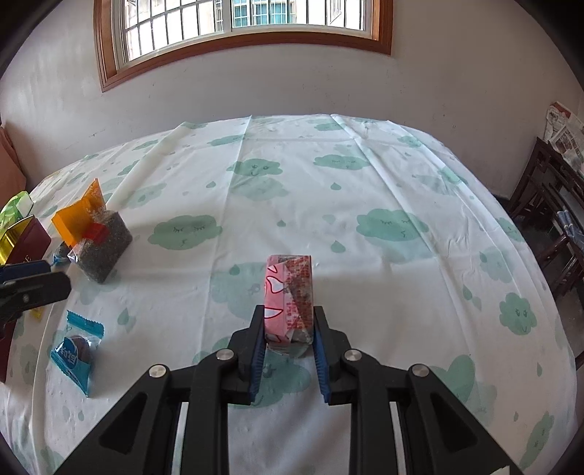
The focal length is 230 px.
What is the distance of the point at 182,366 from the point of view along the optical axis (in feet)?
0.360

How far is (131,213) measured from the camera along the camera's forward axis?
207 mm

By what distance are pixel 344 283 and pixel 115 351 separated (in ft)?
0.552

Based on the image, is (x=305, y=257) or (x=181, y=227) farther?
(x=181, y=227)

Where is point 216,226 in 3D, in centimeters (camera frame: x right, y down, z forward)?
(-6.1, -2.2, 18.6)

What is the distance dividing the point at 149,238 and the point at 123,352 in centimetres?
10.8

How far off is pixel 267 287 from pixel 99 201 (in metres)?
0.192

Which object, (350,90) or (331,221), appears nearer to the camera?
(331,221)

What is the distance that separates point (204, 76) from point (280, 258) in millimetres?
1136

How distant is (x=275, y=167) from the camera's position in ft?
0.824

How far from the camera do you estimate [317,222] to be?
18.7 centimetres

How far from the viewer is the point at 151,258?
6.45 inches

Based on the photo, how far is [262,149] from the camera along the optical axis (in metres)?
0.288

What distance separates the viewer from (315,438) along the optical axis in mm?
85

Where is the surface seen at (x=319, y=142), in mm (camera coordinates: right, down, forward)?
(48, -166, 307)

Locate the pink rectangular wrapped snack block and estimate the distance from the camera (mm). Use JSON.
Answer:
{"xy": [289, 292], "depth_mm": 107}

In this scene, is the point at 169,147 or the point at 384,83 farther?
the point at 384,83

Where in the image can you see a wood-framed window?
(248,22)

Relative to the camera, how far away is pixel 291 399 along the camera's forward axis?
0.100m
